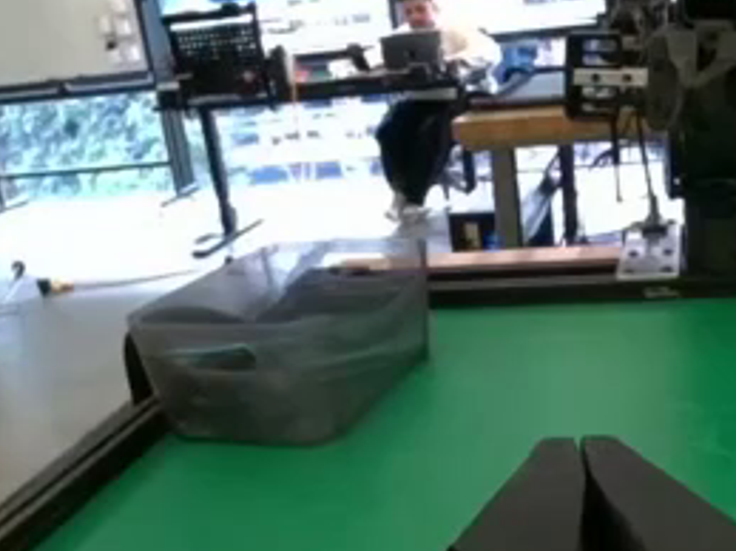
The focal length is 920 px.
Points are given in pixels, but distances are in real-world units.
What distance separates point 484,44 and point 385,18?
476 millimetres

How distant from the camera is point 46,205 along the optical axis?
5019mm

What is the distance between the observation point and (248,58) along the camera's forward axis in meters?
4.210

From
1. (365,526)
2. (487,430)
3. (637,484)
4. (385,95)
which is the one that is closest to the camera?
(637,484)

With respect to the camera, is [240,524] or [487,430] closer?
[240,524]

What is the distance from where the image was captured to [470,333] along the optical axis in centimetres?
71.4

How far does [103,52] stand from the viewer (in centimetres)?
468.2

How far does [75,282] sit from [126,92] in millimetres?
954

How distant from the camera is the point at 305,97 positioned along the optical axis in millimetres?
4237

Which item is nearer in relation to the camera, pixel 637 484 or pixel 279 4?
pixel 637 484

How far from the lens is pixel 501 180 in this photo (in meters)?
2.156

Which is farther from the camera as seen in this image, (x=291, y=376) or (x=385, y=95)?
(x=385, y=95)

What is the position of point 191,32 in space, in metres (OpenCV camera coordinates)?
(-0.749, -1.058, 4.216)

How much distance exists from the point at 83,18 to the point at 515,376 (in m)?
4.480

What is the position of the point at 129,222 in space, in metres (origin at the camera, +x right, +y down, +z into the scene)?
(-1.186, -0.260, 4.893)

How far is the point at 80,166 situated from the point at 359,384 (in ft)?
15.034

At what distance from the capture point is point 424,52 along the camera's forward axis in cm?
418.8

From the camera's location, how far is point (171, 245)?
4699mm

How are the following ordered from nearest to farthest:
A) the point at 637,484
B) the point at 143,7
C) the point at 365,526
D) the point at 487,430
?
the point at 637,484 < the point at 365,526 < the point at 487,430 < the point at 143,7

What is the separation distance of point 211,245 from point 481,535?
4602mm

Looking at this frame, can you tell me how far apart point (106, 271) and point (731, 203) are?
4.209 metres

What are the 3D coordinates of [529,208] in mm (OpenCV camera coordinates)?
(434, -176, 2416)

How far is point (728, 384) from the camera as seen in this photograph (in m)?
0.552
